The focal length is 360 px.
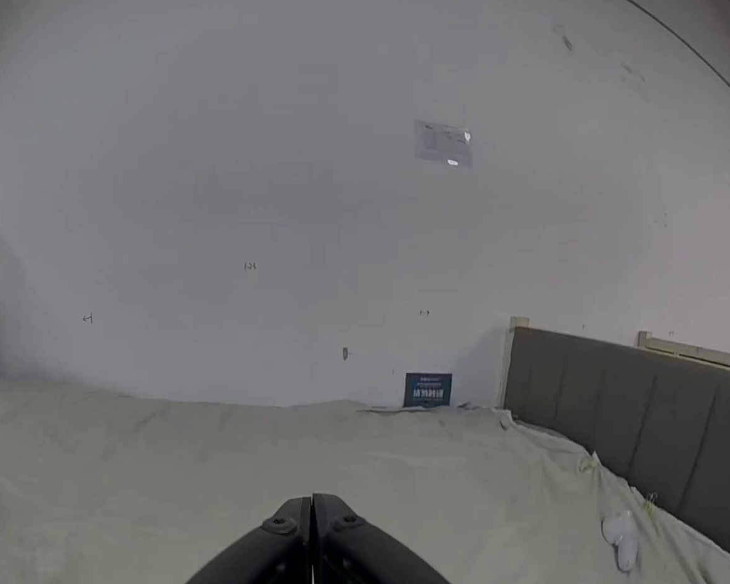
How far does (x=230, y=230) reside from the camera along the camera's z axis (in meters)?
1.148

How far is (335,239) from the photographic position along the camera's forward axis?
120.1cm

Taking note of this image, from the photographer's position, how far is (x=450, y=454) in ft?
2.495

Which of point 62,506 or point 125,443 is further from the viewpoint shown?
point 125,443

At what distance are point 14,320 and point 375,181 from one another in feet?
5.186

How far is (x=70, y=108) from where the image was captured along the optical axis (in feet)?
3.405

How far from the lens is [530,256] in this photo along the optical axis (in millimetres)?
1315

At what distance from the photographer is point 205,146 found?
1136mm

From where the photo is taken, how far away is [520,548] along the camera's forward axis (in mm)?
418

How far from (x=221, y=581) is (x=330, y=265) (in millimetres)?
1160

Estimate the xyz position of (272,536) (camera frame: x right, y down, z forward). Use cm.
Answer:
(-2.1, 5.9, 6.9)

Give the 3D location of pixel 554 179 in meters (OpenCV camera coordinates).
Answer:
(0.797, -0.490, 1.342)

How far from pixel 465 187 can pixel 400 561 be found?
4.419 feet

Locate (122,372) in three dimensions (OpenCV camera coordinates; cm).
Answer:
(-88.4, 27.1, 106.8)

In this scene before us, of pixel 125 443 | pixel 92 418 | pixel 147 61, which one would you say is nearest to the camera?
pixel 125 443

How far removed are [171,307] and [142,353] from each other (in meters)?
0.204

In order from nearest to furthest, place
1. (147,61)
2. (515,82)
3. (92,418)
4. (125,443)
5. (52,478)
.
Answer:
1. (52,478)
2. (125,443)
3. (92,418)
4. (147,61)
5. (515,82)

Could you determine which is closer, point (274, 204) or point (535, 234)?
point (274, 204)

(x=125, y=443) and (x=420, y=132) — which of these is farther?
(x=420, y=132)

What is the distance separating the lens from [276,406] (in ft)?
3.785

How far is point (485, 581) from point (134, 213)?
1.420 metres

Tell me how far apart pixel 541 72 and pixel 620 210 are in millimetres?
721

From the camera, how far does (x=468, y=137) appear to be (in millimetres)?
1282
